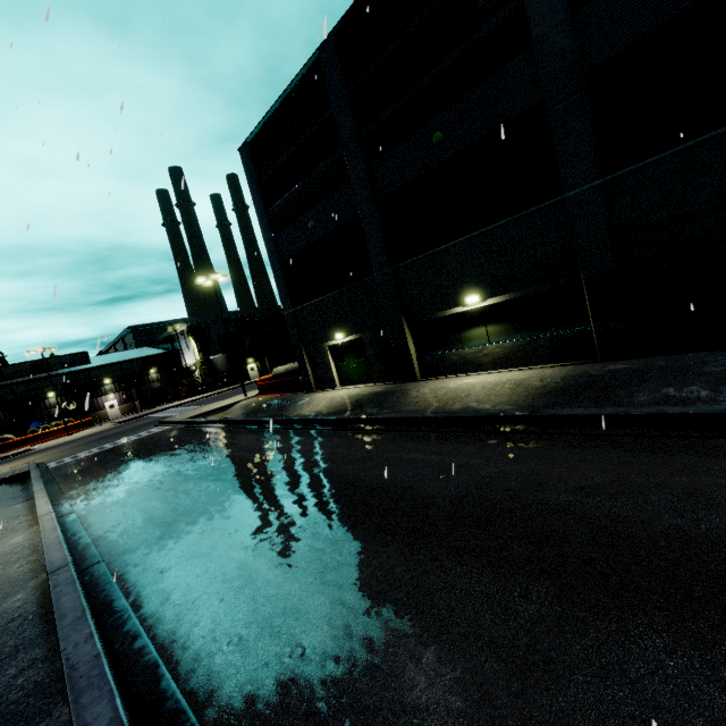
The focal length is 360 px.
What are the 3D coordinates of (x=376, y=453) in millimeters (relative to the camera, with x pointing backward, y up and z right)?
(-8594, -2135, 309)

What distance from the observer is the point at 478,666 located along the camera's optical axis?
114 inches

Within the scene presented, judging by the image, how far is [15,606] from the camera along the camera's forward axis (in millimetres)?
6234

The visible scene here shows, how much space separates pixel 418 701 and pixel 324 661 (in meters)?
0.96

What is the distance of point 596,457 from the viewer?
570 cm

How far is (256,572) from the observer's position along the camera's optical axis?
501 cm

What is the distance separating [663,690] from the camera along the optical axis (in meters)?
2.42

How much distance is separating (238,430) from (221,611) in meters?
12.7

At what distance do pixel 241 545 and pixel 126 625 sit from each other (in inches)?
67.6

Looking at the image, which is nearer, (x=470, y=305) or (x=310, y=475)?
(x=310, y=475)

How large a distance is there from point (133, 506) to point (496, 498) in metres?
9.06

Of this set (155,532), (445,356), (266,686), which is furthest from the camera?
(445,356)

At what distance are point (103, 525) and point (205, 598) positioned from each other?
5590mm

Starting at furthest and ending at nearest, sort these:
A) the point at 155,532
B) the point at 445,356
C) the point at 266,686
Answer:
1. the point at 445,356
2. the point at 155,532
3. the point at 266,686

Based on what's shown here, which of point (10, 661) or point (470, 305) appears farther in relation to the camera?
point (470, 305)

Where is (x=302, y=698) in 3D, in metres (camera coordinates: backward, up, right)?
(-3.03, -2.79, -0.51)

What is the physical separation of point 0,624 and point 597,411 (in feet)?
35.1

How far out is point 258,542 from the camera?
5812mm

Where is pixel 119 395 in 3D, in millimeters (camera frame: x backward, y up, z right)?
(-53656, -4779, -35966)

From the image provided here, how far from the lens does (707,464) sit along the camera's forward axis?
4.77m

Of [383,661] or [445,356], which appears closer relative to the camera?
[383,661]

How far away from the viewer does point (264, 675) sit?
11.0 ft

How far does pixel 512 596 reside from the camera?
3498mm
